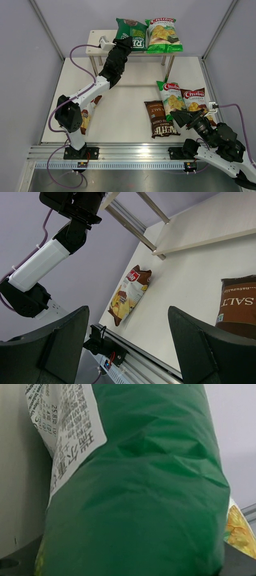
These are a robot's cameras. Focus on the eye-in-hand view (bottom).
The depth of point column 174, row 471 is eight centimetres.
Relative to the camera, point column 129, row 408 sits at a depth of nine centimetres.
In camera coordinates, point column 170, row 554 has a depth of six centimetres.
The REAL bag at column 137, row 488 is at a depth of seven centimetres.
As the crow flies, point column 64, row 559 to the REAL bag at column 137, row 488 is two centimetres.
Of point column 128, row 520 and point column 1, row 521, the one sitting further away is point column 1, row 521.
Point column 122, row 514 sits seven centimetres from the camera.
